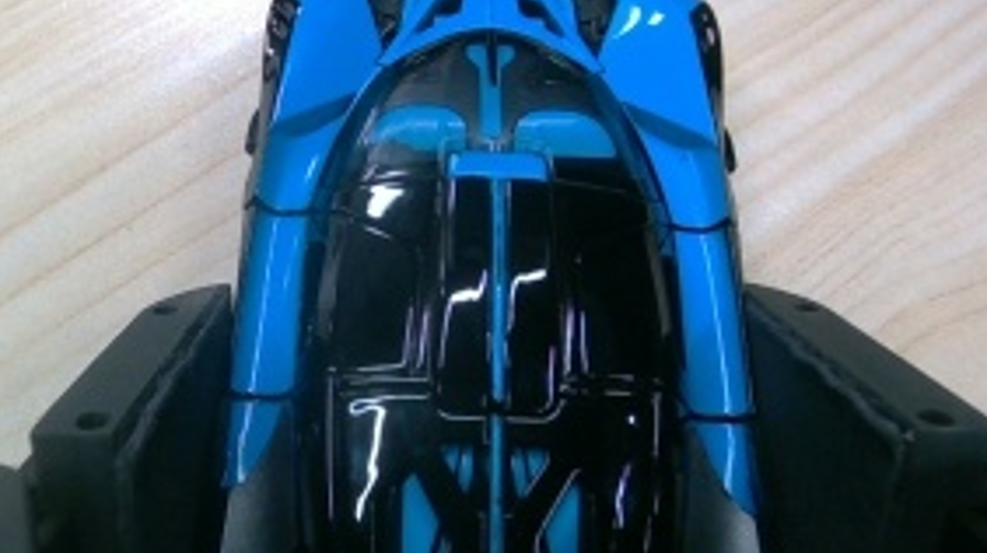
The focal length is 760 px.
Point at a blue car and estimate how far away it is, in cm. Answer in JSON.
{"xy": [498, 547], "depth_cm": 7.0}
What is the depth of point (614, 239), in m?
0.08
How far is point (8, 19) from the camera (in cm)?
14.7
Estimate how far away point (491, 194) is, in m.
0.08
